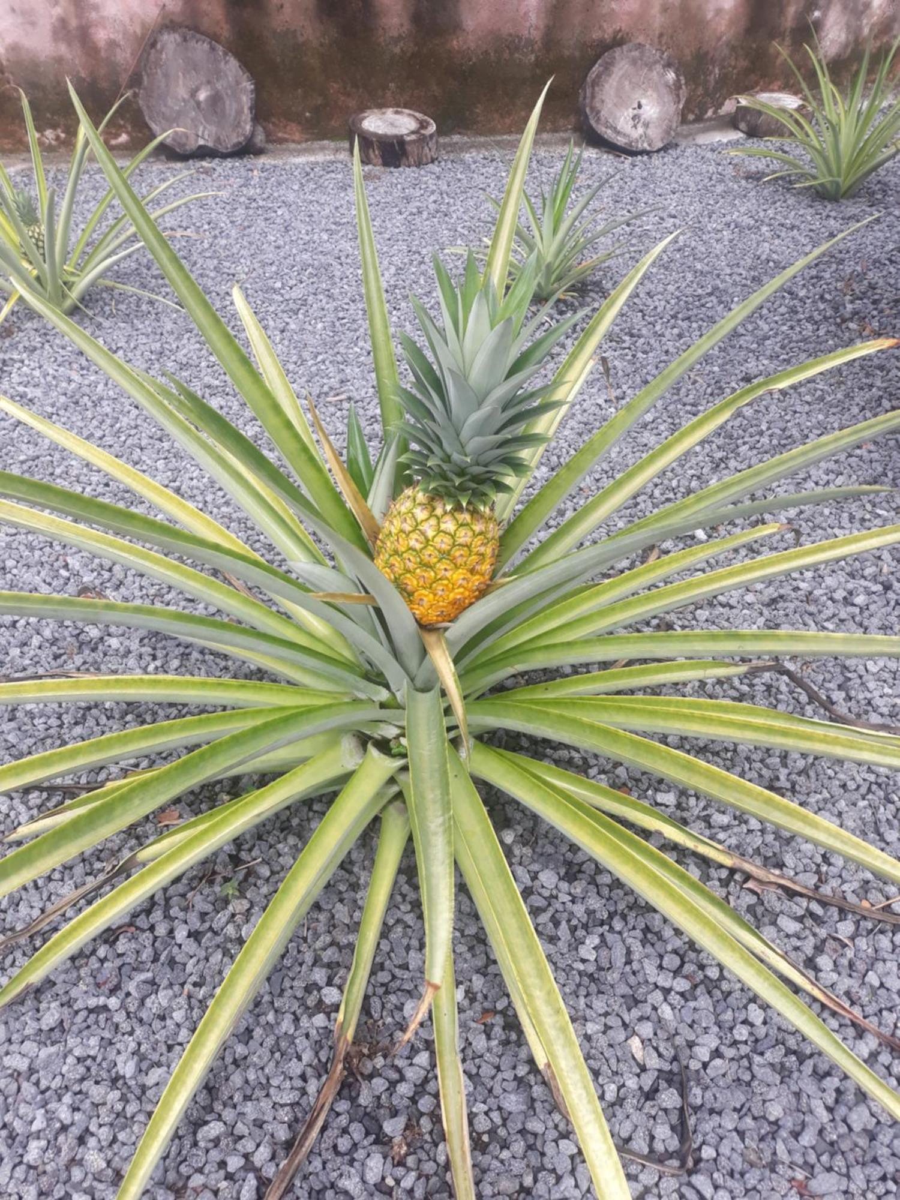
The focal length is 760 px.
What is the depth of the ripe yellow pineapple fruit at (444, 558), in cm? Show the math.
Edges: (420, 487), (420, 626)
Real span ≈ 20.5 cm
Span in pixels = 626 - 487 = 139 px
Depth = focal length × real span / span in pixels = 760 × 20.5 / 139 = 112.1 cm
